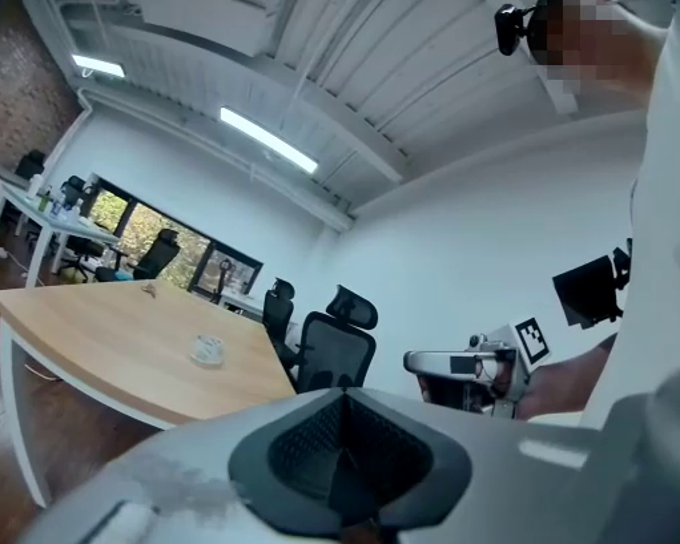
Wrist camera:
Prompt: Which is farther out, the surface at [487, 287] or the surface at [367, 375]?
Response: The surface at [367, 375]

Prompt: Looking at this photo, is the surface at [197, 229] or the surface at [417, 194] farther from where the picture was taken?
Response: The surface at [197, 229]

Prompt: From the camera's point of view, is the surface at [201, 279] more than 1.4 m away? True or false?
Response: True

Prompt: Is the surface at [522, 283] nearer to the camera than the surface at [221, 182], or the other way round?
Response: The surface at [522, 283]

Prompt: distance the surface at [221, 182] and the surface at [487, 287]
Response: 3.59 m

Prompt: Judging from the image, how far is the surface at [197, 229] from the surface at [522, 283]?
Response: 3.68 m

Prompt: Roughly how far is the surface at [201, 279] from the surface at [367, 375] in the actual scene?
Response: 2.91 m

